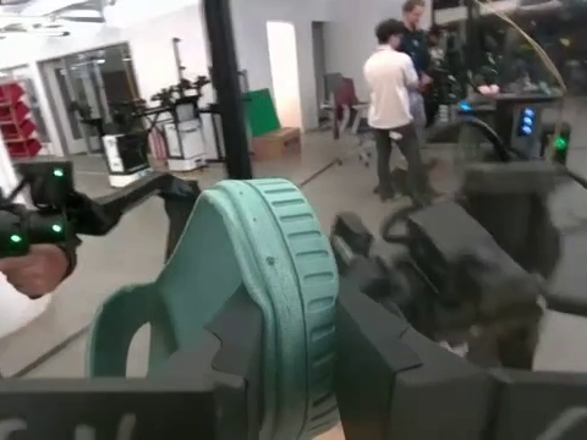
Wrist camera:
what depth is the spot at pixel <136, 267> at
1: 1.70m
2: 3.34m
3: 6.53m
2
How much distance separates the camera from the spot at pixel <376, 208>?
1: 4.00m
2: 2.84m
1
Compared with the spot at pixel <503, 104>, is the spot at pixel <355, 109> farther from the camera?
1: Yes
2: No
1
Tell me how far it is between the spot at pixel <448, 73> and the spot at pixel <376, 208>.
1: 8.06m
2: 4.87m
3: 2.95m
4: 1.78m
4
Give the depth of the spot at pixel <287, 70> relative to the camera.
1: 6.13m
2: 9.99m
1
